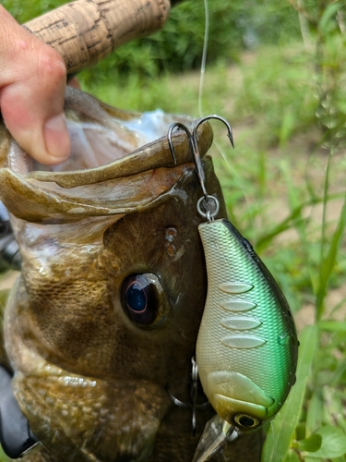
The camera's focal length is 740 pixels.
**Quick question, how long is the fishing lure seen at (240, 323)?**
9.5 centimetres

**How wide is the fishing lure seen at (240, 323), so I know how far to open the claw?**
2.8 centimetres

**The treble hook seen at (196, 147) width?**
1.9 centimetres

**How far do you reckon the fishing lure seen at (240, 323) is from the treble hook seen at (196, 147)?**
5.5 centimetres

